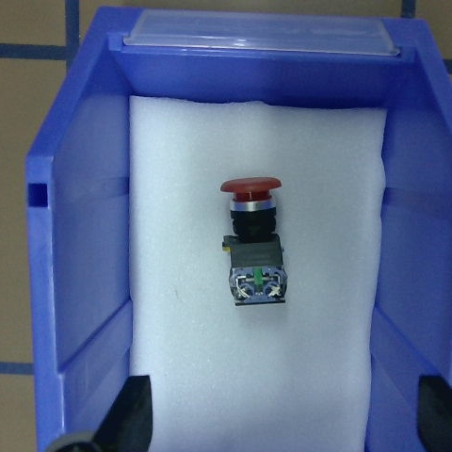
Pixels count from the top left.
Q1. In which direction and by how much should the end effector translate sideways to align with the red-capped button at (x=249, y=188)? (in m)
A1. My estimate is 0.017 m left.

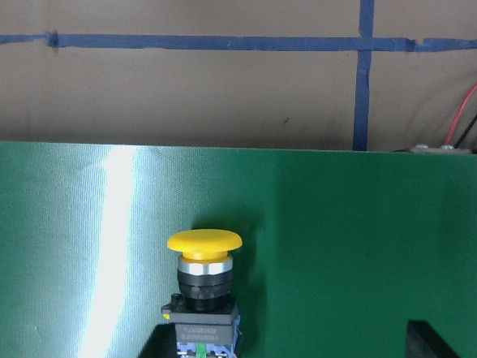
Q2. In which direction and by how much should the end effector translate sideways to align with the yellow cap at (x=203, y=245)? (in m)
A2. My estimate is 0.042 m left.

